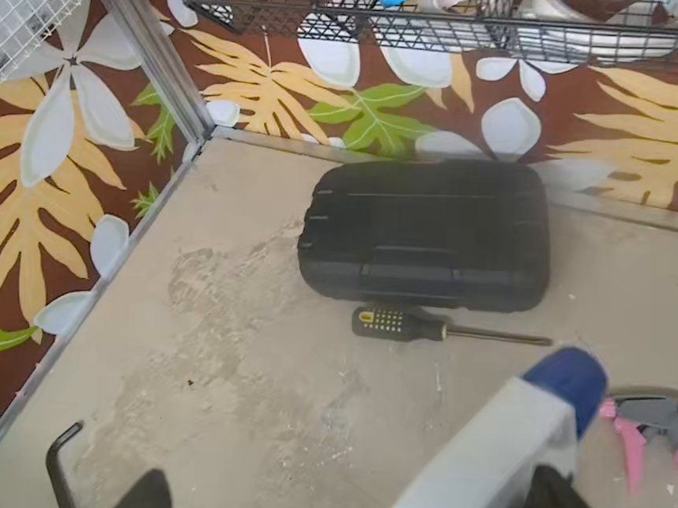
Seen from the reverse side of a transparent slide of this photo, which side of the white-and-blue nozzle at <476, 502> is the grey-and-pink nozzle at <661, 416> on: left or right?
left
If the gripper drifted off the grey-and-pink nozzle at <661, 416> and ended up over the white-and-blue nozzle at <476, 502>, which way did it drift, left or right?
left
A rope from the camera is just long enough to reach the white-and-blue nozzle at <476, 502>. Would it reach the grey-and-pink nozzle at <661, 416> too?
no
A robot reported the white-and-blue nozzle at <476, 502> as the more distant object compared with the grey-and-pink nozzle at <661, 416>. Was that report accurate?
no
